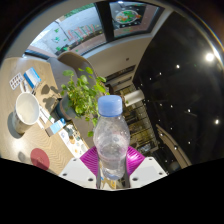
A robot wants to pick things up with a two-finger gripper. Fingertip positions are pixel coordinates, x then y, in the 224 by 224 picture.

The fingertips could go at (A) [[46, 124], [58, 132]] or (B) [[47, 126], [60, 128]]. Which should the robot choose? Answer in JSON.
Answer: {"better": "A", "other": "too_narrow"}

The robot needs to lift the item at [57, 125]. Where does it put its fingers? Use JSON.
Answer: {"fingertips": [[49, 120], [59, 134]]}

